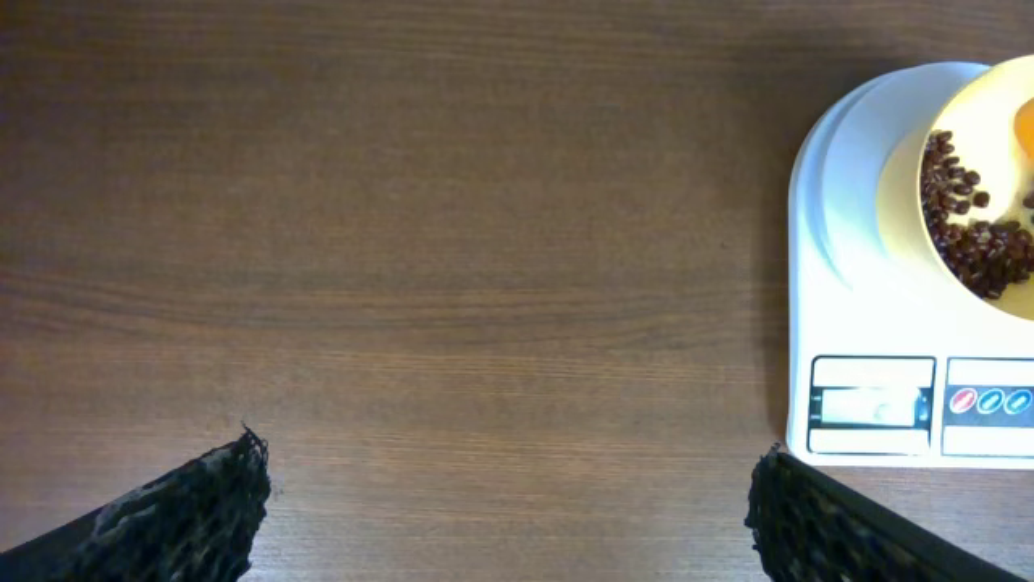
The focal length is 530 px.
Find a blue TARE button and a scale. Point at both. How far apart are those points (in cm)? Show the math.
Blue TARE button: at (992, 396), depth: about 28.5 cm
Scale: at (910, 350), depth: about 28.4 cm
Gap across the image: about 5.3 cm
Depth gap = 28.5 - 28.4 = 0.1 cm
Total distance = sqrt(gap across the image^2 + depth gap^2) = sqrt(5.3^2 + 0.1^2) = 5.3 cm
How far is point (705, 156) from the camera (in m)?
0.32
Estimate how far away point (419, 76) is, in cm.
32.0
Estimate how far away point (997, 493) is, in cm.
30.1
